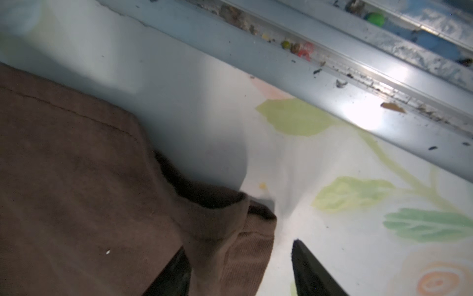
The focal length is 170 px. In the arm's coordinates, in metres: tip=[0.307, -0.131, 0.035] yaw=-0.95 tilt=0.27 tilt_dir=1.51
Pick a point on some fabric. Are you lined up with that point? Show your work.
Fabric: at (97, 221)
Spot straight below the gripper: (241, 229)
Error right in the image ≈ -0.102 m
Error up in the image ≈ -0.002 m
Image right, in the arm's axes = (cos(yaw), sin(yaw)) = (cos(-0.95), sin(-0.95)) = (0.582, -0.813)
Image up, in the arm's axes = (-sin(yaw), cos(yaw)) = (0.813, 0.582)
Move = error right × image right + error up × image up = -0.102 × (0.582, -0.813) + (-0.002) × (0.813, 0.582) = (-0.061, 0.082) m
New position = tip + move = (0.307, -0.131) + (-0.061, 0.082) = (0.246, -0.049) m
Distance to move = √((-0.061)² + 0.082²) = 0.102 m
Lined up (within 0.02 m)? 0.102 ≥ 0.02, so no
